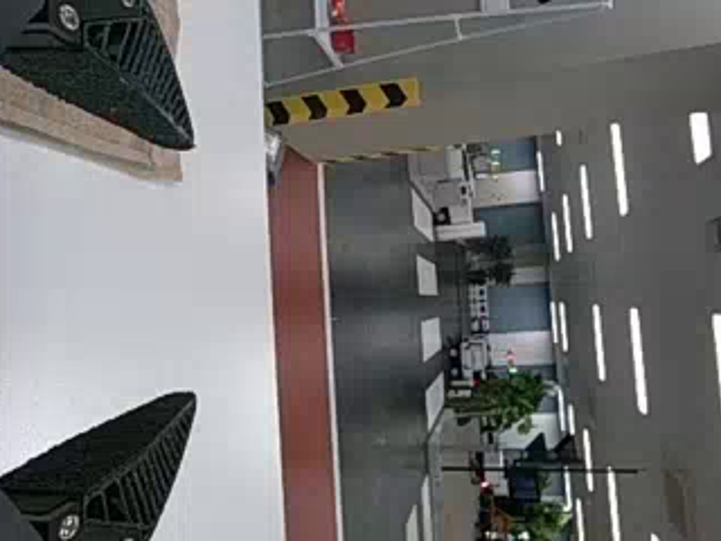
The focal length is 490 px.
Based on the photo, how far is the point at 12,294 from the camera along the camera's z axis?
0.309 metres

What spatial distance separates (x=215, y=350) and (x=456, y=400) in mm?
8488

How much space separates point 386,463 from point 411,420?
119.5 cm

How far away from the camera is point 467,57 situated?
6.817ft

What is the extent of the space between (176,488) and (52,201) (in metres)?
0.253

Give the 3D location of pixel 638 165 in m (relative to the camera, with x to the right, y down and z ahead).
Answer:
(3.077, -1.158, 5.206)

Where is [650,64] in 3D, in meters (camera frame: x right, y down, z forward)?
(1.205, -0.859, 1.950)

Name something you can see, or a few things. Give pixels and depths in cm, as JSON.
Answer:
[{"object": "towel", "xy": [73, 125], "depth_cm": 35.1}]

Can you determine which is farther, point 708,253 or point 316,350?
point 708,253

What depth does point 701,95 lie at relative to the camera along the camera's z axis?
2257 mm

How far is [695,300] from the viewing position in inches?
155.11

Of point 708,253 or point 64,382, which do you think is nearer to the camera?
point 64,382

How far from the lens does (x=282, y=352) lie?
100.54 inches

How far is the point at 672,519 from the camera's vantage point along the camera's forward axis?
184.53 inches

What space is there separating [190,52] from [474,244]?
10.027 metres

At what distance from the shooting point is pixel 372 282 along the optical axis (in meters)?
4.405

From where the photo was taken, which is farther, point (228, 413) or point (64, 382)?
point (228, 413)

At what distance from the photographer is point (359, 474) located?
360.1 cm
